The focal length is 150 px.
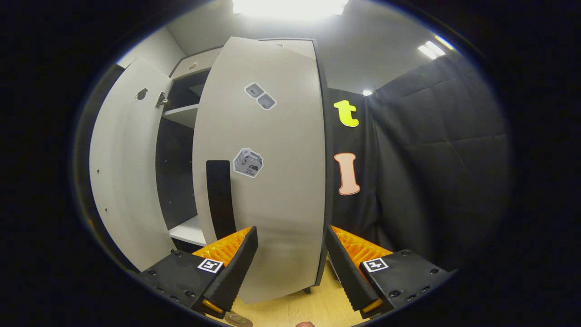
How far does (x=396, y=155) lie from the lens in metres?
0.79

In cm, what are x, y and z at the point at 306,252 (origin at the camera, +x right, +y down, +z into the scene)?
(4.1, 24.7, 30.5)

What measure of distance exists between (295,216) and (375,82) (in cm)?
143.2

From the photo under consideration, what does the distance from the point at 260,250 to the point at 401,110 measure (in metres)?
1.15

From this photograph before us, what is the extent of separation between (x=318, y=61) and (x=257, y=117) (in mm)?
276

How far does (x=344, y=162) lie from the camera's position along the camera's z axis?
37.17 inches

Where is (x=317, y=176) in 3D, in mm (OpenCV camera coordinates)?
(58, 23, 301)

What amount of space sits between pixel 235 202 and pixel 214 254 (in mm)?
204

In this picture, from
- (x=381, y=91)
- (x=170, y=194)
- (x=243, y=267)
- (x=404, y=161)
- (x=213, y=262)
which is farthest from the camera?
(x=381, y=91)

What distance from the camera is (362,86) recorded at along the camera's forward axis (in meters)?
1.10

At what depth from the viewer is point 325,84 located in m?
0.31

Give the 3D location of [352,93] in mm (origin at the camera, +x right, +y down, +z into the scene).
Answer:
(567, -767, 1083)

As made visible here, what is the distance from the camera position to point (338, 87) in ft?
3.59

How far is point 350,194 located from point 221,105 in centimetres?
94.9

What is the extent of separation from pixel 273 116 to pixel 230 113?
0.10 meters

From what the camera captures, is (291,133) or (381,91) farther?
(381,91)

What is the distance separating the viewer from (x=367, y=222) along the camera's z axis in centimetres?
92.8

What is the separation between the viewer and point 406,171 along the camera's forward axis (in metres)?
0.71

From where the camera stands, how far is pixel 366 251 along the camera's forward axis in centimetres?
8.4

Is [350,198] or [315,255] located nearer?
[315,255]

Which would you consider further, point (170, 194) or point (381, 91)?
point (381, 91)

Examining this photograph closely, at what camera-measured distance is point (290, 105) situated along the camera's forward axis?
0.956 feet

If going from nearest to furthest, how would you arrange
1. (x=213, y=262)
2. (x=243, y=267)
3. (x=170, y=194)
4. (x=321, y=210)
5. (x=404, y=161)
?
(x=213, y=262) < (x=243, y=267) < (x=321, y=210) < (x=170, y=194) < (x=404, y=161)
